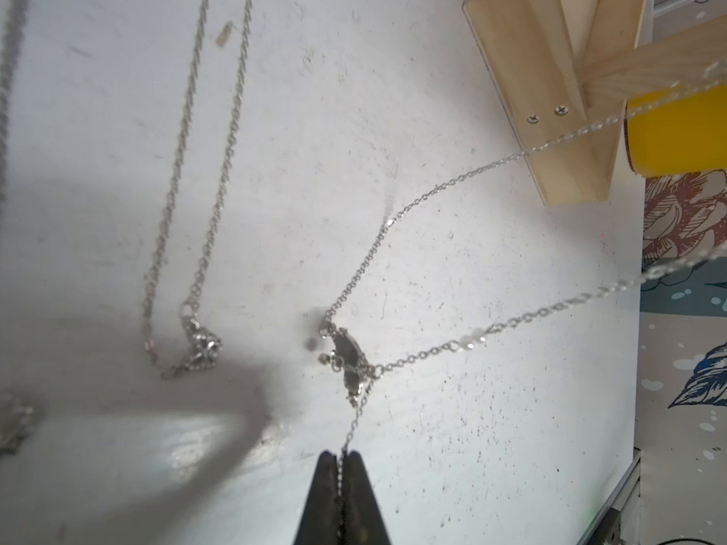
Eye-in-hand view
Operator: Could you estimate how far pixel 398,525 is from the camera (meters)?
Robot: 0.151
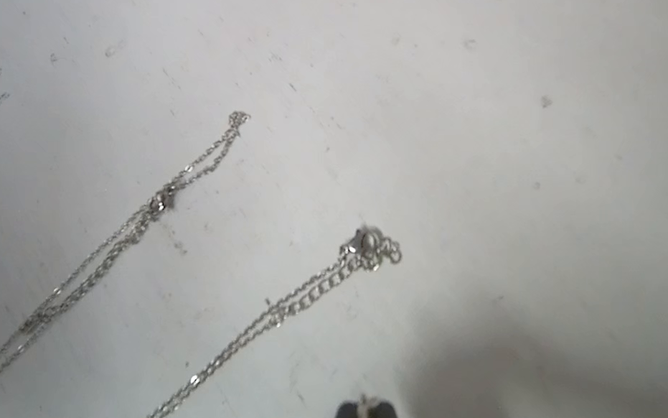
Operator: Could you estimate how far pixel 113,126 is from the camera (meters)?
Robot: 0.155
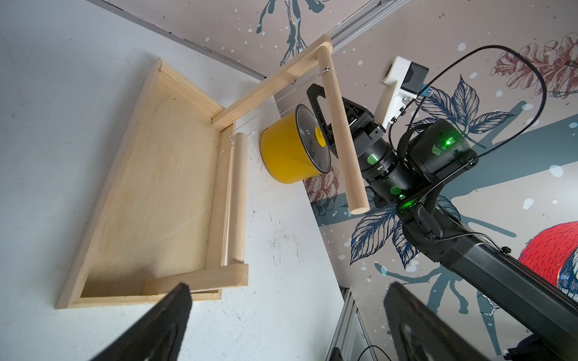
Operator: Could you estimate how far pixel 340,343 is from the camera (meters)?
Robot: 0.541
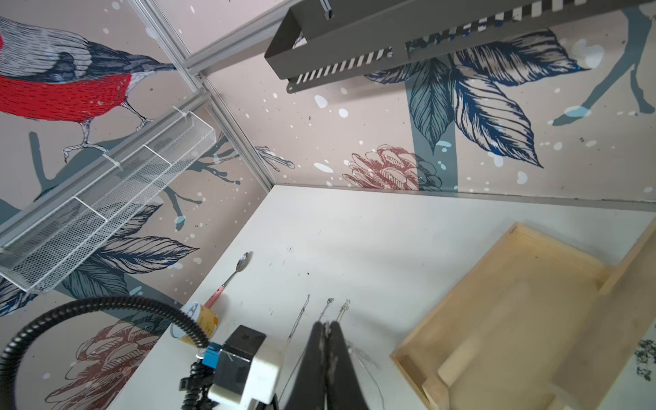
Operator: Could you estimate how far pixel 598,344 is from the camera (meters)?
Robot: 0.123
